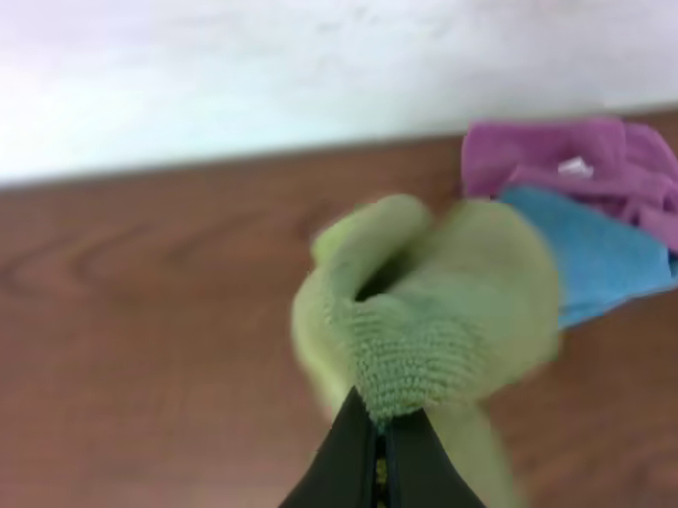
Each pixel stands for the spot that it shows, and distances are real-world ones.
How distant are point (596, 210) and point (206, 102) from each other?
386 mm

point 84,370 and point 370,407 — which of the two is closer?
point 370,407

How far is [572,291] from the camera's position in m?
0.374

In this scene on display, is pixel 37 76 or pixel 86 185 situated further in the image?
pixel 86 185

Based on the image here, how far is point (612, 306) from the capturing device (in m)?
0.387

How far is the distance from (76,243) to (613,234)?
53.7cm

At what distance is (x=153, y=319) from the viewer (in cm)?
47.6

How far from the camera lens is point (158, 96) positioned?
45.9 centimetres

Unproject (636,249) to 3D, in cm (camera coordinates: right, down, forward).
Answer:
(24.3, -0.4, 35.5)

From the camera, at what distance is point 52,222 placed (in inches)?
21.14

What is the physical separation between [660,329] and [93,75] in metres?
0.567

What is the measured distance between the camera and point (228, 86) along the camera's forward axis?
448 mm

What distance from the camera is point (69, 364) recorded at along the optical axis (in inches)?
18.65

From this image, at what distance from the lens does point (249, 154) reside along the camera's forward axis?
20.85 inches

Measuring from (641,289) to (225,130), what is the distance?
436 millimetres

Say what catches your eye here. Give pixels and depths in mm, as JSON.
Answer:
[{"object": "bright blue cloth", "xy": [603, 254], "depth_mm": 362}, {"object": "small white tag", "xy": [575, 167], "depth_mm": 413}]

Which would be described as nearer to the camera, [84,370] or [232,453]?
[232,453]

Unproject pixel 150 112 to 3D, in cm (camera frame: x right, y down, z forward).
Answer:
(-19.1, -14.5, 48.0)
